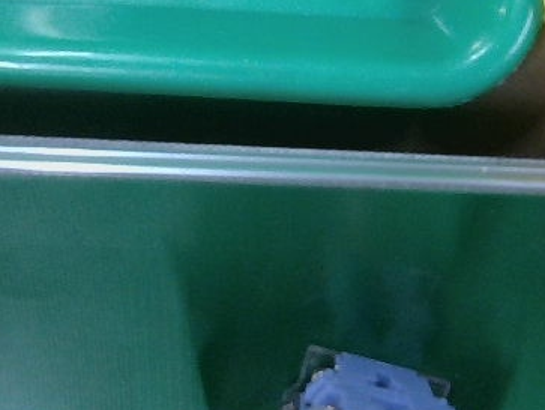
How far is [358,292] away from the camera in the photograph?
5.62 inches

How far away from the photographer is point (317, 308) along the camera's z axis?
0.473ft

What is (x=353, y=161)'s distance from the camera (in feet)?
0.47

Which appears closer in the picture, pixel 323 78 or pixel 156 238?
pixel 156 238

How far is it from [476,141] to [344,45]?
0.05 m

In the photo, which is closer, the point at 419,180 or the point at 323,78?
the point at 419,180

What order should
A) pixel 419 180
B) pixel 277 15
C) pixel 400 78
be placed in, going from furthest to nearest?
pixel 277 15 > pixel 400 78 > pixel 419 180

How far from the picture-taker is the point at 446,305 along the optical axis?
0.14 metres

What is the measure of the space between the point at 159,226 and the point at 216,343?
2.8 centimetres

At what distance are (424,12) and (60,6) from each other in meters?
0.10

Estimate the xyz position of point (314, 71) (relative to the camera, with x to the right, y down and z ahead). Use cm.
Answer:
(1.1, -3.3, 17.4)

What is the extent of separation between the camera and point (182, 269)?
144mm

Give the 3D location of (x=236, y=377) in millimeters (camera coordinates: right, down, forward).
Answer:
(-8, 37, 150)

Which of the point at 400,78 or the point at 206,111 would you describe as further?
the point at 206,111

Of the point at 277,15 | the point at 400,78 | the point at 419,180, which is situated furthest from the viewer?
the point at 277,15

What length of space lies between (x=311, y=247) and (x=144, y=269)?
0.03 metres

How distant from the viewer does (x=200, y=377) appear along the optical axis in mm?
151

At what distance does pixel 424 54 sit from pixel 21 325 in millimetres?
114

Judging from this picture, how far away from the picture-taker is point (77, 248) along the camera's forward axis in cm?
14.4

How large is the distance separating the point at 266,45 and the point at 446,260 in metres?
0.08

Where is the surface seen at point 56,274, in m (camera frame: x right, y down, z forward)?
(-0.044, 0.014, 0.146)

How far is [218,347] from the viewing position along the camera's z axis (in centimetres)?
14.9

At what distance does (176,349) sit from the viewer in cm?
14.9
